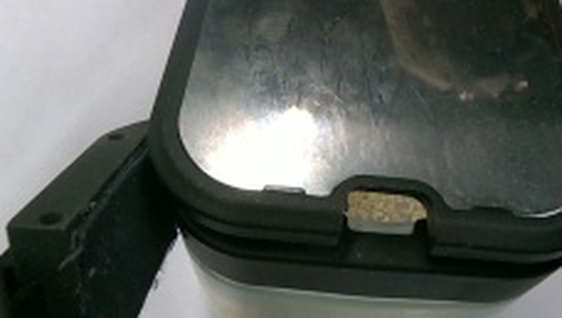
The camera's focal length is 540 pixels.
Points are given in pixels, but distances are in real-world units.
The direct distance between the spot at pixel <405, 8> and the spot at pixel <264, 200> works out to 0.045 m.
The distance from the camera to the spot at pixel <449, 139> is 0.082 m.
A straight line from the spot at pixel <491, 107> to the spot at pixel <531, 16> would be 0.024 m long.
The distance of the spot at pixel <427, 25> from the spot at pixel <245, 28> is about 0.032 m.
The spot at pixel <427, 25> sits 0.093 m from the camera.
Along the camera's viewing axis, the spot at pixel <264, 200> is 0.076 m out.
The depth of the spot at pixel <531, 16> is 0.095 m.
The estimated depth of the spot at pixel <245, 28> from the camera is 0.091 m.
